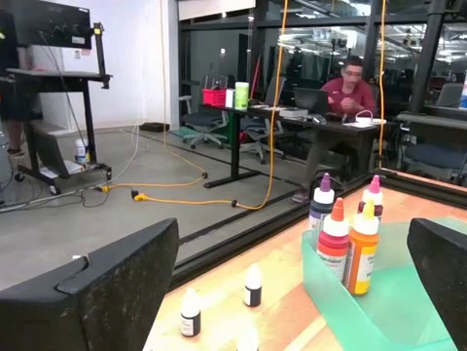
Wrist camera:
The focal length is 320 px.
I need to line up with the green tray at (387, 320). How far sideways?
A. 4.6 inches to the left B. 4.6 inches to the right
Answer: B. 4.6 inches to the right
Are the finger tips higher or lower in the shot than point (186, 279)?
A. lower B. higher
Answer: B. higher
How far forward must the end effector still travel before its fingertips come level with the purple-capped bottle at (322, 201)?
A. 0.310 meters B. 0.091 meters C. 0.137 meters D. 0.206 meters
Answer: A. 0.310 meters
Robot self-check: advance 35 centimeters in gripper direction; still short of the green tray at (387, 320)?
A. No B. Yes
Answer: A. No
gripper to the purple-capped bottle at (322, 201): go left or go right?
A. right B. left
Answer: A. right
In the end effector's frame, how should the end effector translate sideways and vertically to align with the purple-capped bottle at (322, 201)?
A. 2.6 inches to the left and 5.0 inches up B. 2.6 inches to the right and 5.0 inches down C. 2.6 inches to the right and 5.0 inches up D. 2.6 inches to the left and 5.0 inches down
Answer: B. 2.6 inches to the right and 5.0 inches down
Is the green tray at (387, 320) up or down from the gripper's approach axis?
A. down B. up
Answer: A. down
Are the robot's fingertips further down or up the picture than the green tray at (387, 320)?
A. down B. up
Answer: B. up
